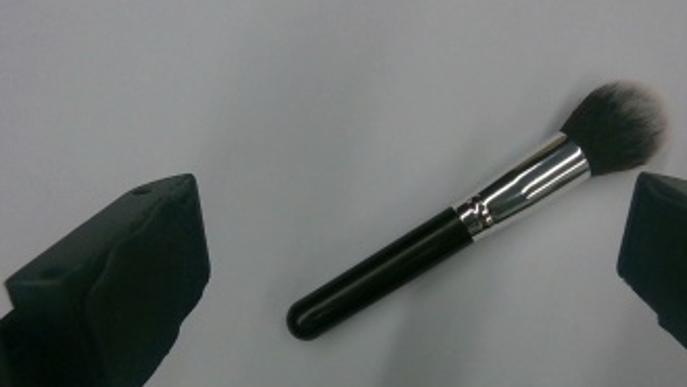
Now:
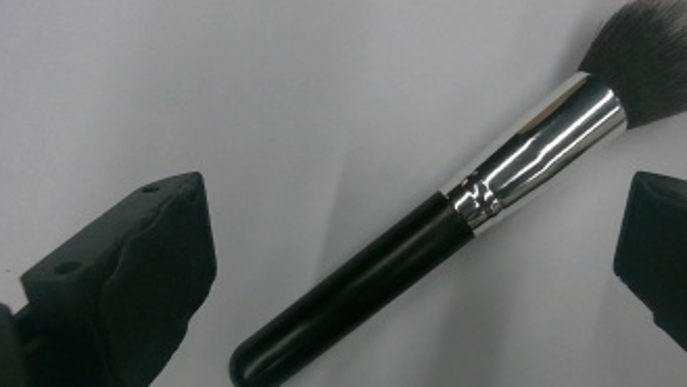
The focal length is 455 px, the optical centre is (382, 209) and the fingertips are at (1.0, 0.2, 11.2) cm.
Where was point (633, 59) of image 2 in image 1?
[595, 127]
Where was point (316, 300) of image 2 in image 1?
[354, 273]
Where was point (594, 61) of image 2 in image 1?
[570, 125]
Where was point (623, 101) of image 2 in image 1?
[587, 156]
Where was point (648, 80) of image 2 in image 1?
[604, 142]
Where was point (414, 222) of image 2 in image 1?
[429, 227]
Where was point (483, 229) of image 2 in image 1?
[481, 235]
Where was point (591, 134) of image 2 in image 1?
[563, 177]
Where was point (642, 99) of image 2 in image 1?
[601, 155]
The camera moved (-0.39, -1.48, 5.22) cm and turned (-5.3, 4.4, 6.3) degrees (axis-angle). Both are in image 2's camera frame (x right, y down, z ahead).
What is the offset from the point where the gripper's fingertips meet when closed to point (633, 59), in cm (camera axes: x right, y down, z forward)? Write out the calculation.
Match in image 1: (595, 127)
Lens distortion: small
Corrected for the turn = (595, 127) rotated by (5.3, -4.4, -6.3) degrees = (546, 65)
Parallax in x = 546 - 633 = -87 px
Pixels from centre = 546 - 382 = 164 px
Depth = (focal length · move right - pixels from centre · move ahead) / parallax = (455 · (-0.39) - 164 · 5.22) / (-87) = (-177.45 - 856.08) / (-87) = -1033.53 / (-87) = 11.9 cm
Right of the camera = (x - centre x) · depth / focal length = (633 - 382) · 11.9 / 455 = 6.6 cm
Down from the camera = (y - centre y) · depth / focal length = (59 - 209) · 11.9 / 455 = -3.9 cm
Offset = (right, down, depth) - fingertips = (6.6, -3.9, 11.9) - (1.0, 0.2, 11.2) = (5.6, -4.1, 0.7) cm
Between the fingers? no
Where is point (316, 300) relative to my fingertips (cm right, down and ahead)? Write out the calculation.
Match in image 1: (354, 273)
Lens distortion: small
Corrected for the turn = (354, 273) rotated by (5.3, -4.4, -6.3) degrees = (324, 235)
Parallax in y = 235 - 300 = -65 px
Pixels from centre = 235 - 209 = 26 px
Depth = (focal length · move down - pixels from centre · move ahead) / parallax = (455 · (-1.48) - 26 · 5.22) / (-65) = (-673.4 - 135.72) / (-65) = -809.12 / (-65) = 12.4 cm
Right of the camera = (x - centre x) · depth / focal length = (316 - 382) · 12.4 / 455 = -1.8 cm
Down from the camera = (y - centre y) · depth / focal length = (300 - 209) · 12.4 / 455 = 2.5 cm
Offset = (right, down, depth) - fingertips = (-1.8, 2.5, 12.4) - (1.0, 0.2, 11.2) = (-2.8, 2.3, 1.2) cm
Between the fingers? no
